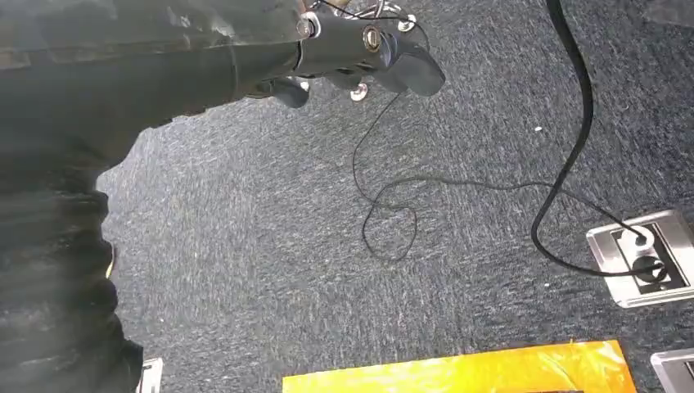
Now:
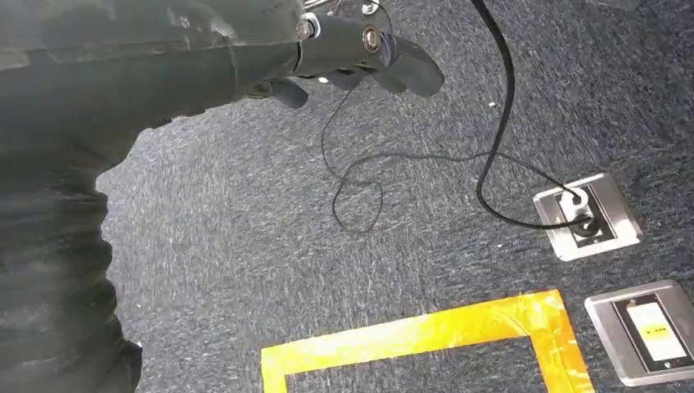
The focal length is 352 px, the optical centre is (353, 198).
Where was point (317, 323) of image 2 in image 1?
[342, 355]
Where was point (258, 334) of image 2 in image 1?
[280, 361]
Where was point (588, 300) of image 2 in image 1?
[654, 356]
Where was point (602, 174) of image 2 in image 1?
[669, 212]
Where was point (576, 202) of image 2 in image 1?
[640, 242]
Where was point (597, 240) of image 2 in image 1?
[664, 286]
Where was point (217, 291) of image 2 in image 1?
[240, 312]
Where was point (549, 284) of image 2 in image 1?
[606, 333]
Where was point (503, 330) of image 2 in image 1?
[551, 381]
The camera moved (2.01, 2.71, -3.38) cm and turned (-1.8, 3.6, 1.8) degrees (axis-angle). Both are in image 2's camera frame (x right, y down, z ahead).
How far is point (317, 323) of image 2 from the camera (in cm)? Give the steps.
In image 1: (342, 355)
Lens distortion: small
Corrected for the turn = (342, 355) rotated by (1.8, -3.6, -1.8) degrees = (325, 343)
Shift in y = 343 − 323 = 20 px
Pixels from centre = 343 − 198 = 145 px
Depth = (focal length × move down − pixels from centre × move ahead) / shift = (352 × 2.71 − 145 × (-3.38)) / 20 = (953.92 − (-490.1)) / 20 = 1444.02 / 20 = 72.2 cm
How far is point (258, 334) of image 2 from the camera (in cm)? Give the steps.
In image 1: (280, 361)
Lens distortion: small
Corrected for the turn = (280, 361) rotated by (1.8, -3.6, -1.8) degrees = (263, 353)
Shift in y = 353 − 334 = 19 px
Pixels from centre = 353 − 198 = 155 px
Depth = (focal length × move down − pixels from centre × move ahead) / shift = (352 × 2.71 − 155 × (-3.38)) / 19 = (953.92 − (-523.9)) / 19 = 1477.82 / 19 = 77.8 cm
